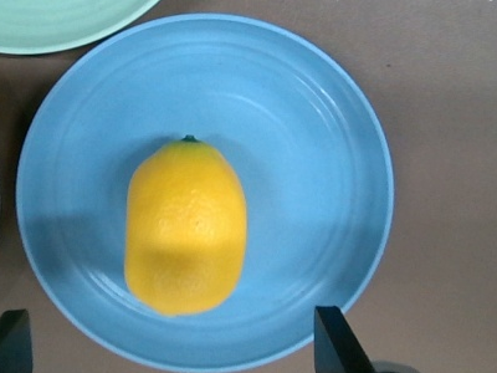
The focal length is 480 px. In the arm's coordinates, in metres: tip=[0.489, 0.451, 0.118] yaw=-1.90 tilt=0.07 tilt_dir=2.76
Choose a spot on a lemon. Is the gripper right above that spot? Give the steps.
Lemon: pixel (185, 198)
Going straight down, the gripper lands at: (179, 253)
Offset right in the picture: about 0.003 m
Offset up in the picture: about 0.023 m
Picture right, in the arm's axes = (cos(yaw), sin(yaw)) = (cos(-1.90), sin(-1.90)) = (-0.323, -0.946)
Picture up, in the arm's axes = (-sin(yaw), cos(yaw)) = (0.946, -0.323)
Move = offset right * picture right + offset up * picture up = 0.003 * (-0.323, -0.946) + 0.023 * (0.946, -0.323) = (0.021, -0.010) m
Goal = tip + move = (0.489, 0.451) + (0.021, -0.010) = (0.510, 0.441) m
Length of the move = sqrt(0.021^2 + (-0.010)^2) = 0.023 m
Lined up (within 0.02 m)? 0.023 >= 0.02, so no
